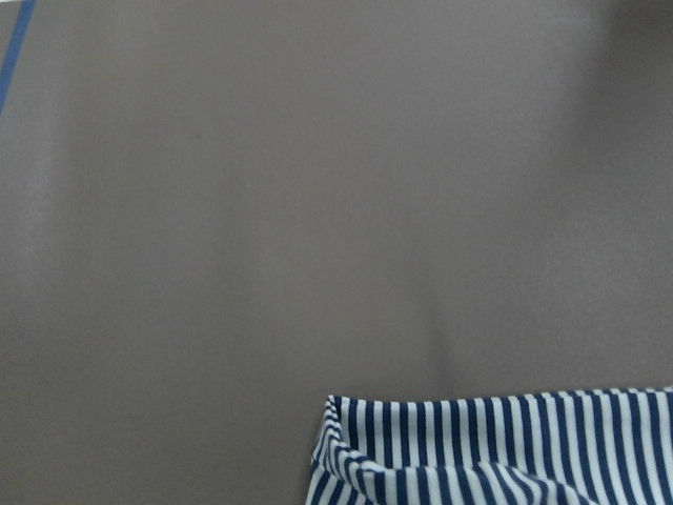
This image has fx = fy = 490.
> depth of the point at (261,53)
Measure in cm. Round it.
27 centimetres
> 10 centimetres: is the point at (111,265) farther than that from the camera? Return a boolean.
true
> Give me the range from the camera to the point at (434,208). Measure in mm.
223 millimetres
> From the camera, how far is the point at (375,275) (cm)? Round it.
21 centimetres
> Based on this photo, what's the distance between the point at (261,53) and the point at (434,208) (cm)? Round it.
13 centimetres
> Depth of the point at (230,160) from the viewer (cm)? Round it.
25 centimetres
